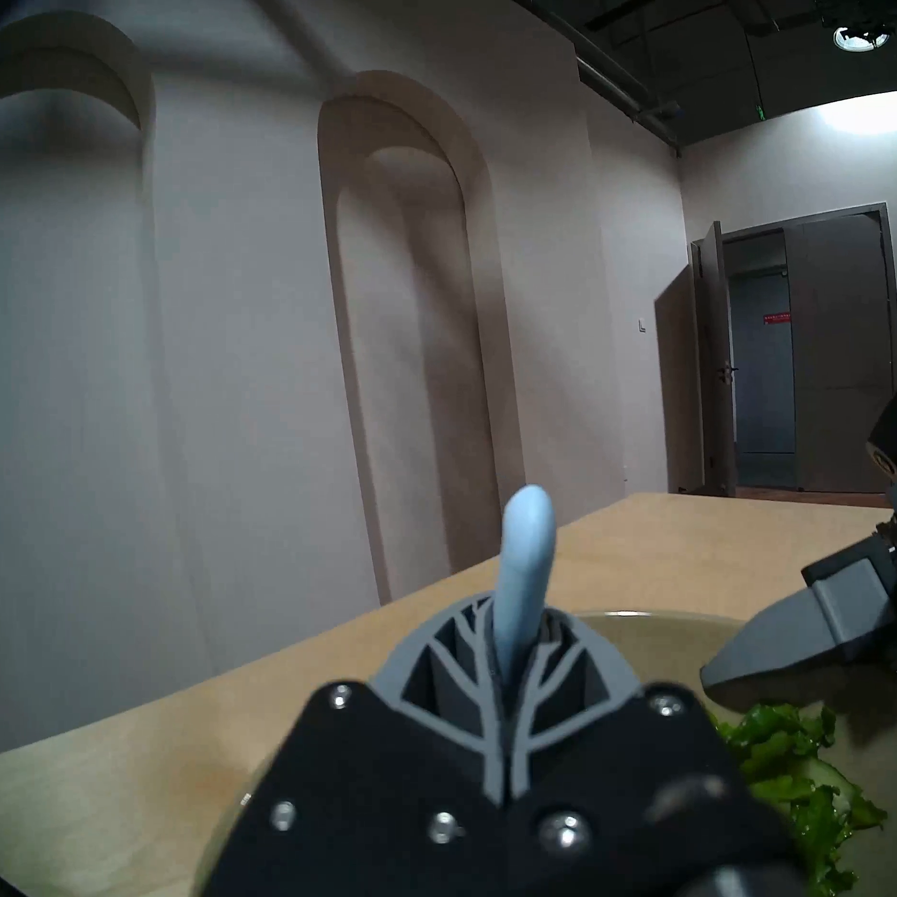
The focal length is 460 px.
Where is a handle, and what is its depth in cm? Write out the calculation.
Pixel: (525, 551)
Edges: (494, 589), (545, 596)
Span in the image = √((545 − 494)² + (596 − 589)²) = 51 px
True span ≈ 1.1 cm
Distance from the camera = focal length × true span ÷ span in the image = 460 × 1.1 ÷ 51 = 9.9 cm
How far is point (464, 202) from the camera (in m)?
2.002
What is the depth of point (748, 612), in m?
0.381
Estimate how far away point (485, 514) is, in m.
2.135
